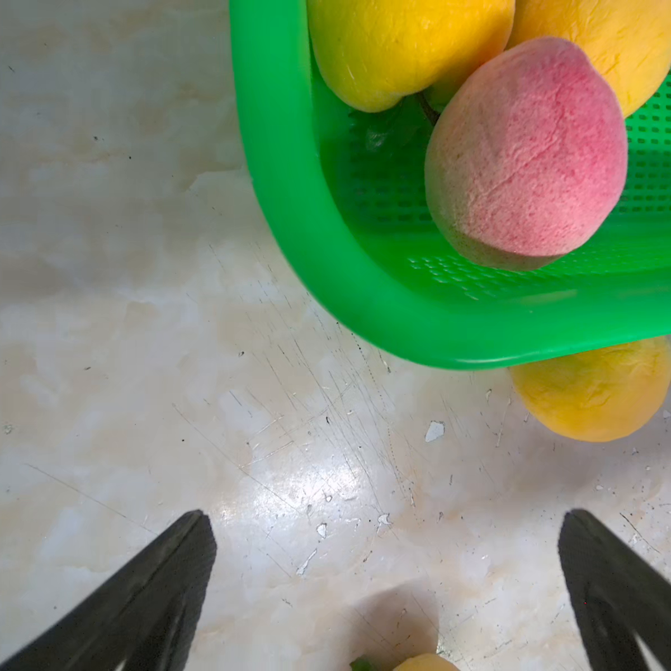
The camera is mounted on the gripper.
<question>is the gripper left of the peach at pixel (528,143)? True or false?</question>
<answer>true</answer>
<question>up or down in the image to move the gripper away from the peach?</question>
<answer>down</answer>
